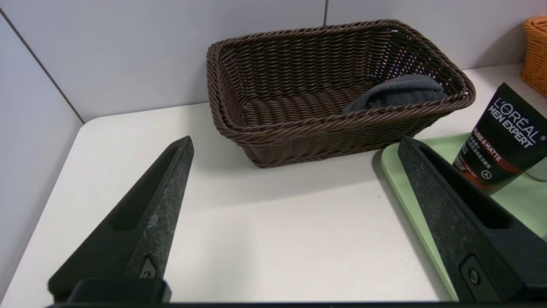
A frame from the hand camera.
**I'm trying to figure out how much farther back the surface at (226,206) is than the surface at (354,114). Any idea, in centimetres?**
5

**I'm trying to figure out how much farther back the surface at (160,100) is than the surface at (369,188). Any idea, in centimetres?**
11

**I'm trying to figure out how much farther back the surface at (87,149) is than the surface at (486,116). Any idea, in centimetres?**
13

